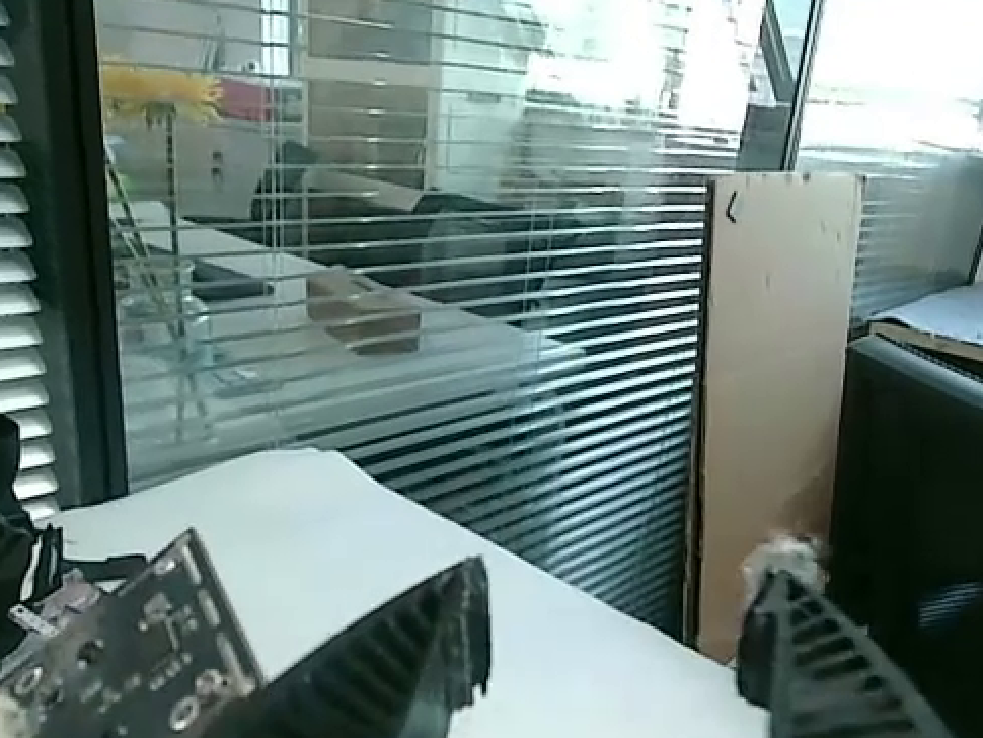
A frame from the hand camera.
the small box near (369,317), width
6 centimeters.
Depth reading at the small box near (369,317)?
84 centimeters.
